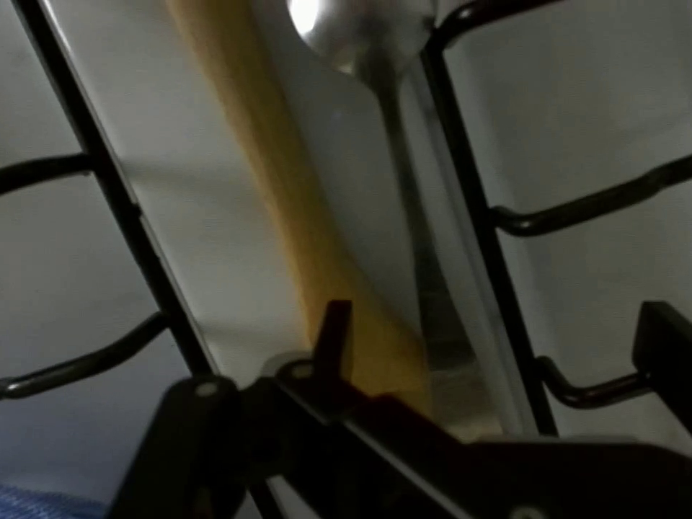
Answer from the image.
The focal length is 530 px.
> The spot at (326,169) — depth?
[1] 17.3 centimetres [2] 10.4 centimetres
[1] 17.3 centimetres
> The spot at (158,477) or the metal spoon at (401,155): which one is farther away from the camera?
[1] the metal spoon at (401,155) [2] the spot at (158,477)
[1] the metal spoon at (401,155)
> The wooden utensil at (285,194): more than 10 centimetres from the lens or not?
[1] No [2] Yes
[2] Yes
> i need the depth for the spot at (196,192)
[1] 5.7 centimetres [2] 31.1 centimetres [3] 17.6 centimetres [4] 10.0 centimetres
[3] 17.6 centimetres
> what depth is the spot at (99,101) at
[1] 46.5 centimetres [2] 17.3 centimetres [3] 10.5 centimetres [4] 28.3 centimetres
[2] 17.3 centimetres
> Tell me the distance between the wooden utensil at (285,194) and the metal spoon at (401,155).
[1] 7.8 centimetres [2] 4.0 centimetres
[2] 4.0 centimetres
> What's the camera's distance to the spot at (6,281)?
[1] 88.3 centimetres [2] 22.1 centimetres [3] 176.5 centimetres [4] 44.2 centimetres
[2] 22.1 centimetres
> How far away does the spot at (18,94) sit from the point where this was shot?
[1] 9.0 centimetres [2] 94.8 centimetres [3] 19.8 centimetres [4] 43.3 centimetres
[3] 19.8 centimetres
